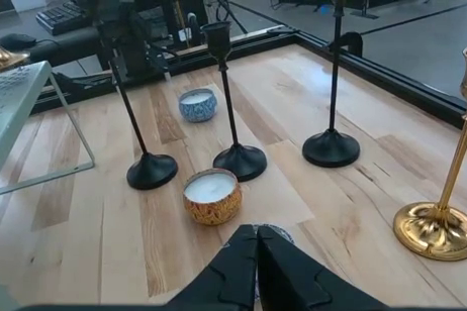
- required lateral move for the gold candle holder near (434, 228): Right.
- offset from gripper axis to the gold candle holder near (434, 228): Right: 16.6 centimetres and down: 7.7 centimetres.
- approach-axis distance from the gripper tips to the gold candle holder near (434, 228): 14.8 centimetres.
